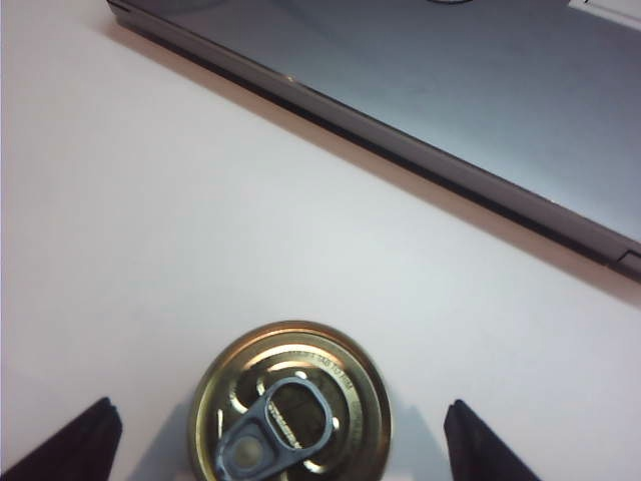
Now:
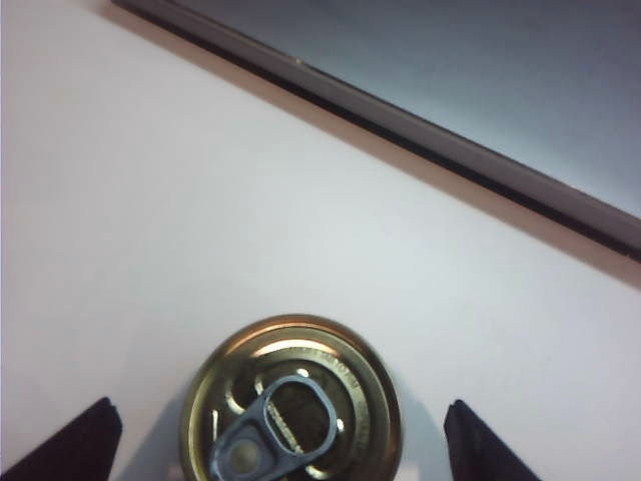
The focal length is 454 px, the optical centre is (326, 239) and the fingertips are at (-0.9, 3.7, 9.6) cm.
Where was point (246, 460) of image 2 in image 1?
[249, 455]
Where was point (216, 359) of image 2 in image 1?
[221, 362]
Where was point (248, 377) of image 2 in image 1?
[251, 378]
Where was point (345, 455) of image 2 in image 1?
[340, 450]
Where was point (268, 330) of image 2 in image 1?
[269, 335]
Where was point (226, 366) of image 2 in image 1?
[230, 369]
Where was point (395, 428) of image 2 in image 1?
[386, 424]
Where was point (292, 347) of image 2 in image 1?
[291, 351]
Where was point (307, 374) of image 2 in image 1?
[305, 376]
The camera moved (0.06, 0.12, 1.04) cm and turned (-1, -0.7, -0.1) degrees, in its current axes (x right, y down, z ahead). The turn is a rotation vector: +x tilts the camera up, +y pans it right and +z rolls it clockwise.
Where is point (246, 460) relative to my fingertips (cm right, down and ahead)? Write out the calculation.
Same point in image 1: (249, 455)
Lens distortion: small
Without the rotation = (249, 455) rotated by (1, 0.7, 0.1) degrees = (255, 445)
Parallax in y = 445 - 460 = -15 px
Pixels from centre = 445 - 239 = 206 px
Depth = (focal length × move down - pixels from centre × move ahead) / parallax = (454 × 0.12 - 206 × 1.04) / (-15) = (54.48 - 214.24) / (-15) = -159.76 / (-15) = 10.7 cm
Right of the camera = (x - centre x) × depth / focal length = (246 - 326) × 10.7 / 454 = -1.9 cm
Down from the camera = (y - centre y) × depth / focal length = (460 - 239) × 10.7 / 454 = 5.2 cm
From the fingertips = (right, down, depth) - fingertips = (-1.9, 5.2, 10.7) - (-0.9, 3.7, 9.6) = (-1.0, 1.5, 1.1) cm
Would the fingertips close on that exact spot? no
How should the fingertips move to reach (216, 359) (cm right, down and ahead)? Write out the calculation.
Same point in image 1: (221, 362)
Lens distortion: small
Without the rotation = (221, 362) rotated by (1, 0.7, 0.1) degrees = (227, 353)
Parallax in x = 227 - 216 = 11 px
Pixels from centre = 227 - 326 = -99 px
Depth = (focal length × move right - pixels from centre × move ahead) / parallax = (454 × 0.06 - (-99) × 1.04) / 11 = (27.24 - (-102.96)) / 11 = 130.2 / 11 = 11.8 cm
Right of the camera = (x - centre x) × depth / focal length = (216 - 326) × 11.8 / 454 = -2.9 cm
Down from the camera = (y - centre y) × depth / focal length = (359 - 239) × 11.8 / 454 = 3.1 cm
From the fingertips = (right, down, depth) - fingertips = (-2.9, 3.1, 11.8) - (-0.9, 3.7, 9.6) = (-2.0, -0.6, 2.2) cm
Would the fingertips close on that exact spot? no
